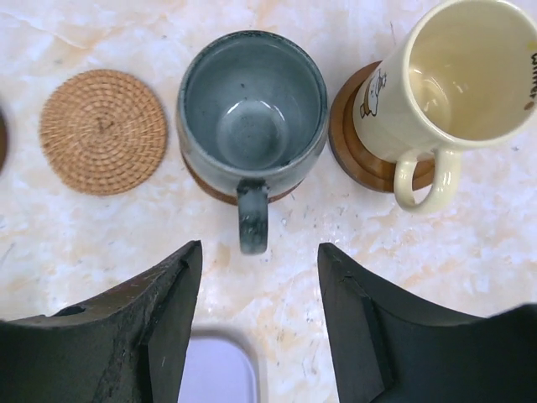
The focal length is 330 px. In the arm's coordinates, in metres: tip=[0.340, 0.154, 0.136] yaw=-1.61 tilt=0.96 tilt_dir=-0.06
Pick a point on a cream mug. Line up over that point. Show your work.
Cream mug: at (454, 91)
Going straight down, the gripper lands at: (258, 245)
Offset right in the image ~ 0.136 m
Offset up in the image ~ 0.106 m
Image right, in the arm's axes = (cos(yaw), sin(yaw)) = (cos(-1.61), sin(-1.61)) = (-0.039, -0.999)
Image up, in the arm's axes = (-sin(yaw), cos(yaw)) = (0.999, -0.039)
Move = offset right * image right + offset up * image up = 0.136 * (-0.039, -0.999) + 0.106 * (0.999, -0.039) = (0.101, -0.140) m
Target = tip + move = (0.340, 0.154) + (0.101, -0.140) = (0.441, 0.014) m
Distance to move = sqrt(0.101**2 + (-0.140)**2) = 0.173 m
Lined up before moving (within 0.02 m)? 0.173 >= 0.02, so no
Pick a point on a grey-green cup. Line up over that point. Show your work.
Grey-green cup: at (252, 117)
Going straight down, the gripper lands at: (258, 245)
Offset right in the image ~ -0.005 m
Offset up in the image ~ 0.097 m
Image right, in the arm's axes = (cos(yaw), sin(yaw)) = (cos(-1.61), sin(-1.61)) = (-0.039, -0.999)
Image up, in the arm's axes = (-sin(yaw), cos(yaw)) = (0.999, -0.039)
Move = offset right * image right + offset up * image up = -0.005 * (-0.039, -0.999) + 0.097 * (0.999, -0.039) = (0.097, 0.001) m
Target = tip + move = (0.340, 0.154) + (0.097, 0.001) = (0.437, 0.155) m
Distance to move = sqrt(0.097**2 + 0.001**2) = 0.097 m
Lined up before moving (within 0.02 m)? 0.097 >= 0.02, so no
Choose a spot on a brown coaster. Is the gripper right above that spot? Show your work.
Brown coaster: at (103, 130)
Going straight down, the gripper lands at: (258, 245)
Offset right in the image ~ -0.121 m
Offset up in the image ~ 0.086 m
Image right, in the arm's axes = (cos(yaw), sin(yaw)) = (cos(-1.61), sin(-1.61)) = (-0.039, -0.999)
Image up, in the arm's axes = (-sin(yaw), cos(yaw)) = (0.999, -0.039)
Move = offset right * image right + offset up * image up = -0.121 * (-0.039, -0.999) + 0.086 * (0.999, -0.039) = (0.091, 0.118) m
Target = tip + move = (0.340, 0.154) + (0.091, 0.118) = (0.431, 0.272) m
Distance to move = sqrt(0.091**2 + 0.118**2) = 0.149 m
Lined up (within 0.02 m)? 0.149 >= 0.02, so no
